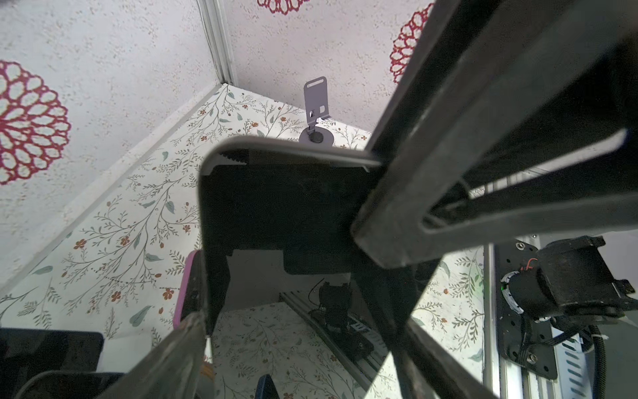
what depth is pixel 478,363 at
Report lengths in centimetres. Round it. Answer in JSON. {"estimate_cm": 7}
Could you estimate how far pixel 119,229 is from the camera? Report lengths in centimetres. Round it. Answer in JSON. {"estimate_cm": 41}
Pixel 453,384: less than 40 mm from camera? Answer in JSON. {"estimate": false}
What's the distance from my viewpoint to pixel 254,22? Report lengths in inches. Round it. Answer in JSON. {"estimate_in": 22}
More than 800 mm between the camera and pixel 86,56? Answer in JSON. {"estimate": false}
